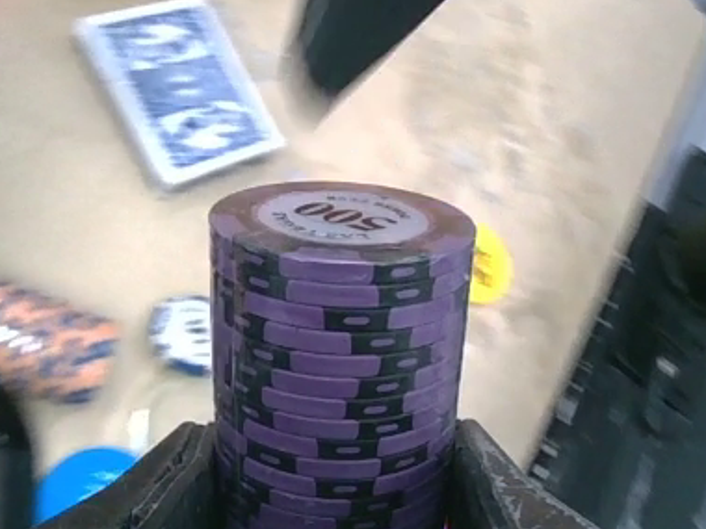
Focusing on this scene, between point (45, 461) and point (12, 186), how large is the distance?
12.2 centimetres

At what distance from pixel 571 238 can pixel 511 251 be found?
5.1 cm

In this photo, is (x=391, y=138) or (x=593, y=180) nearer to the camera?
(x=391, y=138)

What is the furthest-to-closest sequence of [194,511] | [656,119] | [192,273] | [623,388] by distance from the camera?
[656,119]
[623,388]
[192,273]
[194,511]

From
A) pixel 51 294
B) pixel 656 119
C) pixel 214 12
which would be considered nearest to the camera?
pixel 51 294

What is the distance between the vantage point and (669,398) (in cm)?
48.0

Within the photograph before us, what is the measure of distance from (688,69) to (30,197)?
502 mm

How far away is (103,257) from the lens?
0.37 metres

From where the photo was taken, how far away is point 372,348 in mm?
106

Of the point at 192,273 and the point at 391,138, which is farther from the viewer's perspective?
the point at 391,138

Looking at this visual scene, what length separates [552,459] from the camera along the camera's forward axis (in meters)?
0.43

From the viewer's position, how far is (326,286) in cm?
10.3

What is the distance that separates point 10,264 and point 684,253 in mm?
393

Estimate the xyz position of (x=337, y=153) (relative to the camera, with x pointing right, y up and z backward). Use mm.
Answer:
(-8, 61, -444)

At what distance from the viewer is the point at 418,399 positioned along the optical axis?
112mm

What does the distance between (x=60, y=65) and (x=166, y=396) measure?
0.17 meters

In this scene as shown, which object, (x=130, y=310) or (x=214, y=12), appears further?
(x=214, y=12)

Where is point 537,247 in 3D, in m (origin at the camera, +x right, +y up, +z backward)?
(0.114, 0.010, -0.488)

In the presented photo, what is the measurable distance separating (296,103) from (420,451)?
0.35m

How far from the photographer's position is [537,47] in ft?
1.81

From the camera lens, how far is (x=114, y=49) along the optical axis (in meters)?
0.38

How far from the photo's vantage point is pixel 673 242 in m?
0.52

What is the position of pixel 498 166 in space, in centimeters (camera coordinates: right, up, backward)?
(9.1, 6.0, -49.6)
